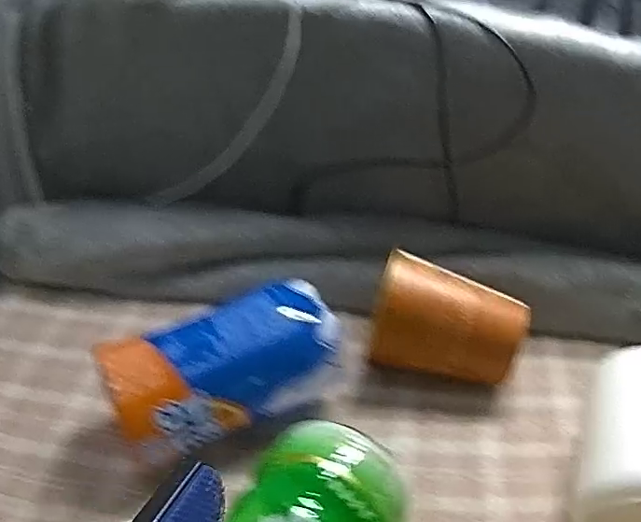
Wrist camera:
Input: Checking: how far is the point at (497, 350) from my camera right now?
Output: roughly 12.0 inches
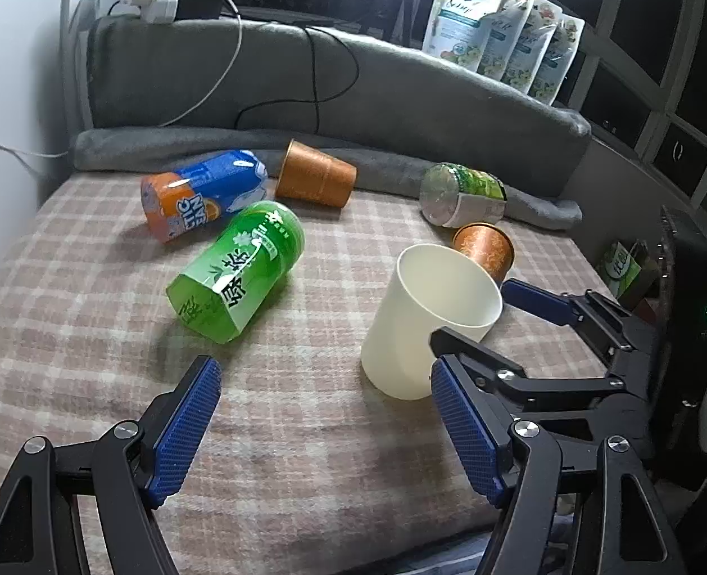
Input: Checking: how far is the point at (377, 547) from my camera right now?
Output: roughly 6.5 inches
